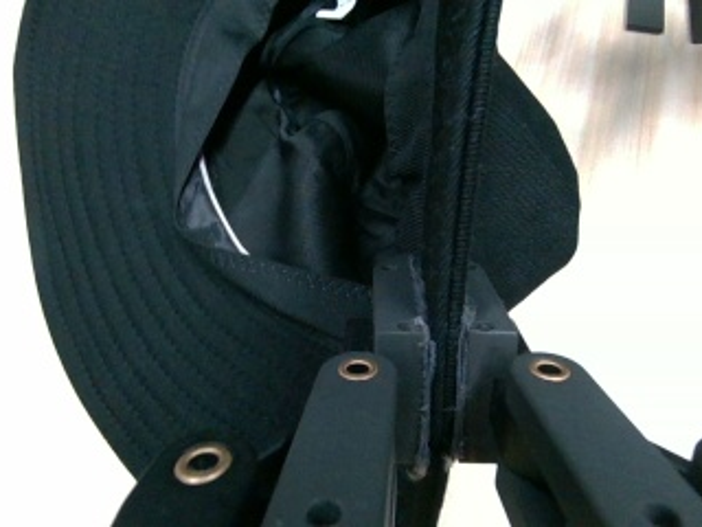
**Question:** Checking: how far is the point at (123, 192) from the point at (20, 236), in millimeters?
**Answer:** 56 mm.

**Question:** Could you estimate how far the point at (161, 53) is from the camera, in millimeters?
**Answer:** 258 mm.

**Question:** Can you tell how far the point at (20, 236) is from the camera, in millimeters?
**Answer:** 231 mm.

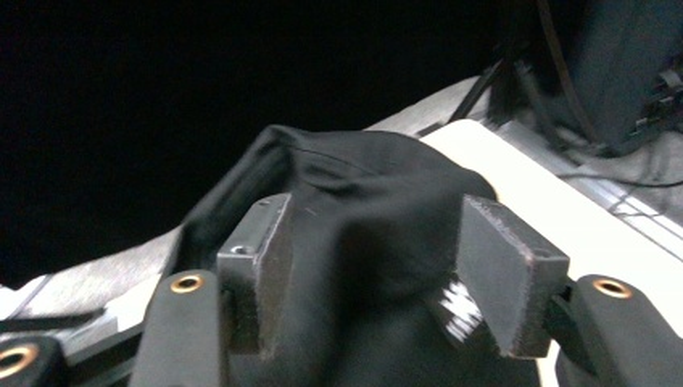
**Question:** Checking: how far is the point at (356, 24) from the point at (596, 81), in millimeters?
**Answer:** 908 mm.

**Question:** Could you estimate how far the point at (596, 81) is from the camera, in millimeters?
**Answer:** 1254 mm.

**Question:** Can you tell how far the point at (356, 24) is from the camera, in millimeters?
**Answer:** 1047 mm.

